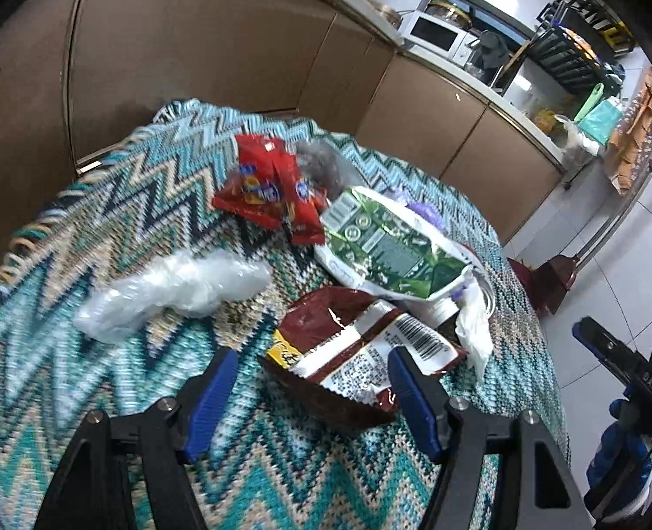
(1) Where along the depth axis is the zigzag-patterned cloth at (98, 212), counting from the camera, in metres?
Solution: 0.15 metres
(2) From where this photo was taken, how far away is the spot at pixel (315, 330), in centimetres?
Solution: 15 centimetres
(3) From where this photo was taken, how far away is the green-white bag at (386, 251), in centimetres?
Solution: 20 centimetres
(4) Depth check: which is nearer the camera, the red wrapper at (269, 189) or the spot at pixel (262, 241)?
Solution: the red wrapper at (269, 189)
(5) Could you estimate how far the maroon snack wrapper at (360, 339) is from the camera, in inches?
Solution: 6 inches
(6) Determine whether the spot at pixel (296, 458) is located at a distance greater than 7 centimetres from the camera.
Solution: yep
